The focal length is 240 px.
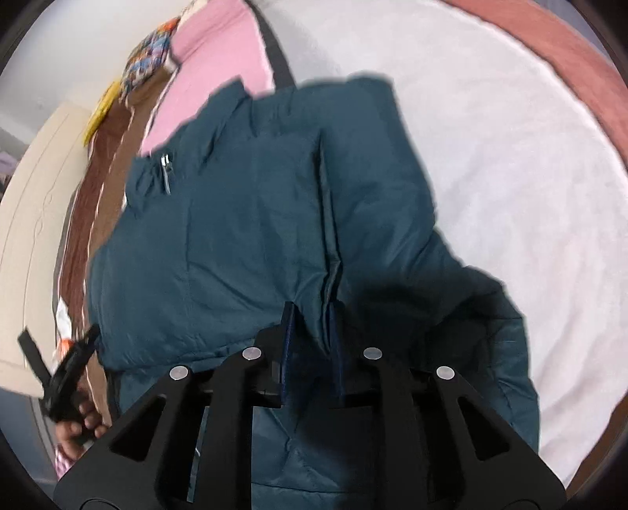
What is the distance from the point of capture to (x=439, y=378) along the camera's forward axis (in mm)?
65

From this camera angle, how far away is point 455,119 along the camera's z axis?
0.197m

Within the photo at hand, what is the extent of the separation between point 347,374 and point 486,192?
203 millimetres

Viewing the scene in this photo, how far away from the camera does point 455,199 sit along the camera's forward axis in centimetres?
18.5

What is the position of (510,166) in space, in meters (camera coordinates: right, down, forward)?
(0.192, -0.085, 0.162)

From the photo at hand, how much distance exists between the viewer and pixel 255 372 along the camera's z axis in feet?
0.241

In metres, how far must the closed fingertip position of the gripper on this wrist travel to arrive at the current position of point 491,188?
0.196

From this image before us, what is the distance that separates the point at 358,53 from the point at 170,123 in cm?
49.3

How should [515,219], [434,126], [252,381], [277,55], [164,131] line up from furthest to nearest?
[164,131], [277,55], [434,126], [515,219], [252,381]

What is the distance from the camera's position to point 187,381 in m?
0.063

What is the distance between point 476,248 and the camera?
0.559 feet

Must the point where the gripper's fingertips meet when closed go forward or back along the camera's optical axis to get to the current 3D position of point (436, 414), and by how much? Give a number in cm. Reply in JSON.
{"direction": "back", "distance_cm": 7.4}

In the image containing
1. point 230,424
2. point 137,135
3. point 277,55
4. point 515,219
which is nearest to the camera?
point 230,424

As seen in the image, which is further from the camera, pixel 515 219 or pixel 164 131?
pixel 164 131

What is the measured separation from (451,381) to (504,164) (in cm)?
21.8

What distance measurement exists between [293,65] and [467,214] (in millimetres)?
374

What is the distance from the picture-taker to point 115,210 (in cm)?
49.7

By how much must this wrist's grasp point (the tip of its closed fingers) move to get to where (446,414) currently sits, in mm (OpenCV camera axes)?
(37, 10, -80)

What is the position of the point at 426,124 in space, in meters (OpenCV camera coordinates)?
(0.123, -0.139, 0.211)

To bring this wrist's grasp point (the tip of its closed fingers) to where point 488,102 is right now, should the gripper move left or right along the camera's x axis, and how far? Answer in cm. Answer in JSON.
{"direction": "right", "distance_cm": 20.3}

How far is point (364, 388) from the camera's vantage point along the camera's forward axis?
6.6cm

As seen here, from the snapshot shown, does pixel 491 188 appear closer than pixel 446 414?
No

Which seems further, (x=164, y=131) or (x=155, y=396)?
(x=164, y=131)

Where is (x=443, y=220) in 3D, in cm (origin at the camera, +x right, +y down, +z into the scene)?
(11.3, -2.9, 18.6)

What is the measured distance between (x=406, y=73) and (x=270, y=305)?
32.0 centimetres

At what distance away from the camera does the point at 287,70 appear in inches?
12.84

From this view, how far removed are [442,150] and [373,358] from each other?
0.215 m
